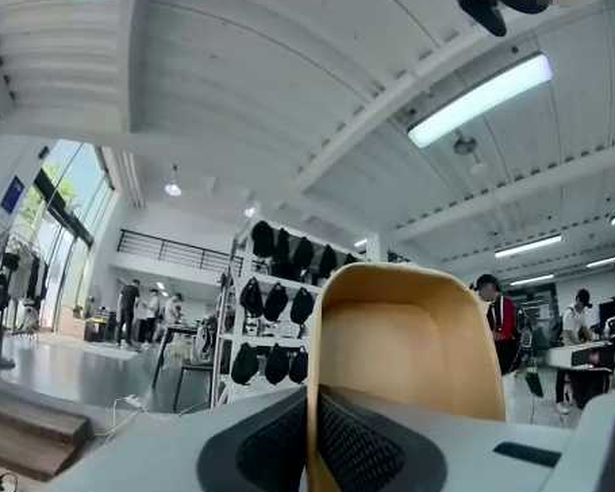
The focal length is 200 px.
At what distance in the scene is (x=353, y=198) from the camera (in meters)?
2.736

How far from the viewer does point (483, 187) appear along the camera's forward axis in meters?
2.141

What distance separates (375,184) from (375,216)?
2.335 ft

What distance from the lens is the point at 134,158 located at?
4.348 meters

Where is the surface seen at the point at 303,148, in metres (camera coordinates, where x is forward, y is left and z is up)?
(2.071, 0.040, 1.013)

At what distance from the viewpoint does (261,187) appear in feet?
7.193

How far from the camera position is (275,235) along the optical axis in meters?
1.472

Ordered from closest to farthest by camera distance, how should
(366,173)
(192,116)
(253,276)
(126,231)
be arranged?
(253,276) → (192,116) → (366,173) → (126,231)

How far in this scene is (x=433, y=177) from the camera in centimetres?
220.9

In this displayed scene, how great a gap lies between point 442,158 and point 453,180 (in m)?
0.413

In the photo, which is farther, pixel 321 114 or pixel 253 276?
pixel 321 114

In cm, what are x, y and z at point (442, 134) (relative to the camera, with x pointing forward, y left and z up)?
(134.3, -100.2, 88.0)

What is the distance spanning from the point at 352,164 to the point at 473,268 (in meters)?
4.103

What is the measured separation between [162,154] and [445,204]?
3.404 m

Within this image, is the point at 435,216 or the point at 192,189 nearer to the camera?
the point at 435,216

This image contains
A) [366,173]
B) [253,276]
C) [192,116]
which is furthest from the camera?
[366,173]

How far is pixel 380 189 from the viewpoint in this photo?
2.543 m

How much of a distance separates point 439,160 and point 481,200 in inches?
36.15

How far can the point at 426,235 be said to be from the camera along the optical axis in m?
3.383

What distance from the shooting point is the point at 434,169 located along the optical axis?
2.094 meters

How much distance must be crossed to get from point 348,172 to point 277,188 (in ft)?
2.679

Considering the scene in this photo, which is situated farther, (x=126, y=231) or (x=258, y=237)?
(x=126, y=231)

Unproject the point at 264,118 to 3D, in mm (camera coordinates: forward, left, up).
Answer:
(1766, 384, 1181)
